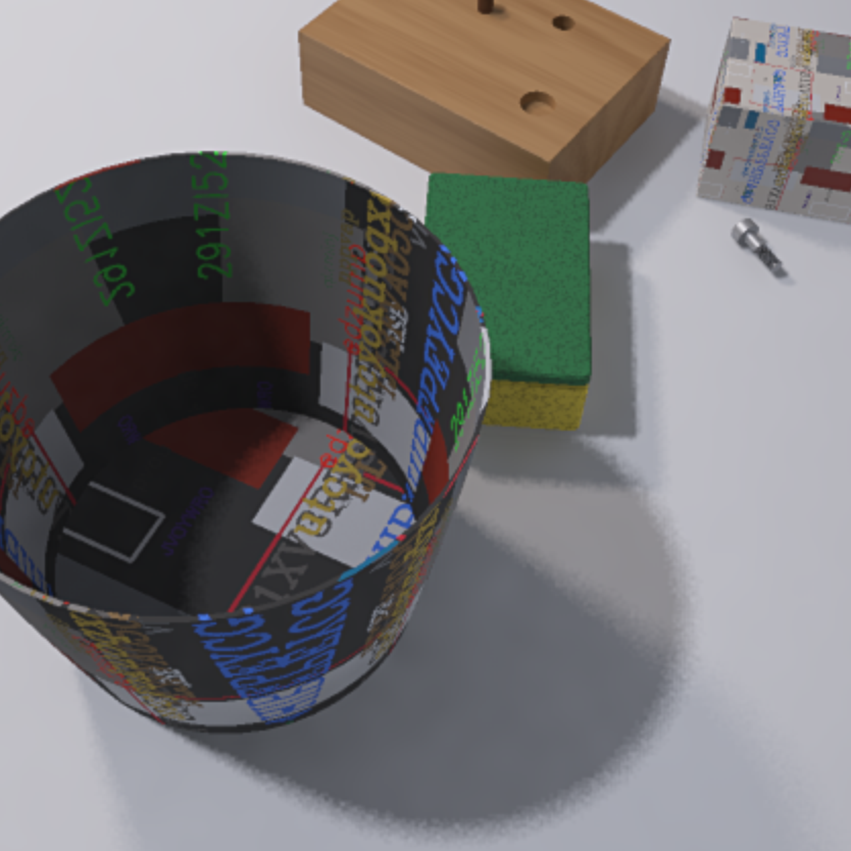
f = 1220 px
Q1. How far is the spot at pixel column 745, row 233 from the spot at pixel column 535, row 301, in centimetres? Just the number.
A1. 12.2

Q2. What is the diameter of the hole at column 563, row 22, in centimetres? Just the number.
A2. 1.1

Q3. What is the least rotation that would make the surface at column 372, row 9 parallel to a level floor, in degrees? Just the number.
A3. 0

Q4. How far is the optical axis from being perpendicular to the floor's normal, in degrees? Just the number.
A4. 55

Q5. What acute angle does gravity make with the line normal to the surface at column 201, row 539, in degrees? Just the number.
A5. 0

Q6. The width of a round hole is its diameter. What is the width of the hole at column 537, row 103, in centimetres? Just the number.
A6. 1.6

